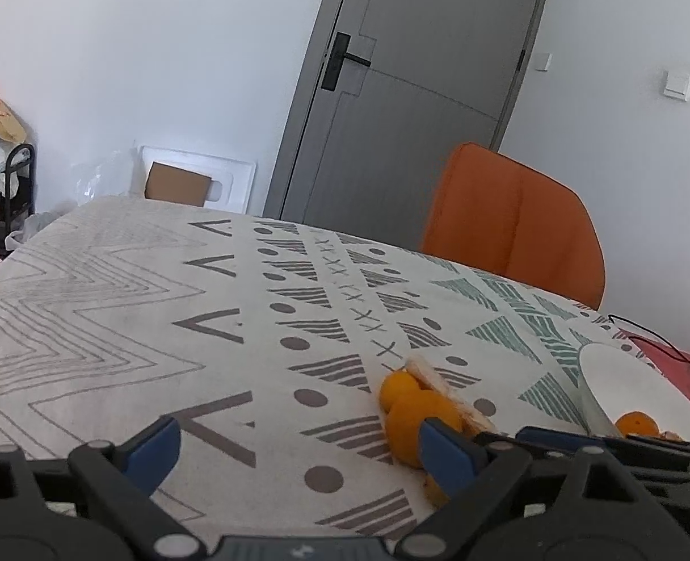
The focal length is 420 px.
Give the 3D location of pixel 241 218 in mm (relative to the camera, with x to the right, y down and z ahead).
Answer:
(-106, -66, 427)

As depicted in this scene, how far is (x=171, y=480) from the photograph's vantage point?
0.472 feet

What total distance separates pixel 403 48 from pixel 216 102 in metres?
0.74

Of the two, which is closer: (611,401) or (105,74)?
(611,401)

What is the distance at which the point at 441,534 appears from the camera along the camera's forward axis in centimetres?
6.1

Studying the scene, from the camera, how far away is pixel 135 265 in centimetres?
28.2

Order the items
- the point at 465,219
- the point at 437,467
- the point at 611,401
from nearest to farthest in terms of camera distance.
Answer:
1. the point at 437,467
2. the point at 611,401
3. the point at 465,219

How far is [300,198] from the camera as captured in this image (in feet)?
5.40

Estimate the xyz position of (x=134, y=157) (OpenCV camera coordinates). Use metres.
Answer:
(-0.745, -0.465, 1.347)

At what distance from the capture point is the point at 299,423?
0.19 metres

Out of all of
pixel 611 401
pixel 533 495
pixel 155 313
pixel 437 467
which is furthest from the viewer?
pixel 611 401

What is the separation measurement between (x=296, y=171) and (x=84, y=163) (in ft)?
2.66

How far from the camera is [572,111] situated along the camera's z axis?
50.22 inches

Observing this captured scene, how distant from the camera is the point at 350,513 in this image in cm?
16.1

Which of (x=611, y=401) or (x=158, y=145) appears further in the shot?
(x=158, y=145)

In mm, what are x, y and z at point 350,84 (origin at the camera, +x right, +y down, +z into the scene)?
(34, -745, 1487)

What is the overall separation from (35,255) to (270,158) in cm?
139.1

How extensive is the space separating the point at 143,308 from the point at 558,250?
83.1 cm

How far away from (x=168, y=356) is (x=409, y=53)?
1606mm

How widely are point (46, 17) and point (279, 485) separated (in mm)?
1824

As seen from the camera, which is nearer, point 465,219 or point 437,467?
point 437,467

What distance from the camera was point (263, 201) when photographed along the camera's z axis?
1.63 metres

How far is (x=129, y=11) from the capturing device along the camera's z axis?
3.881 feet
